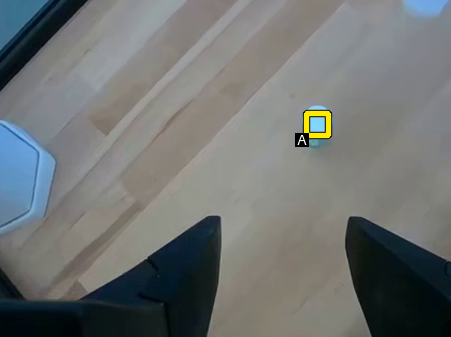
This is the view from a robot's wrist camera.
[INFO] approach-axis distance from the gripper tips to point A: 214 mm
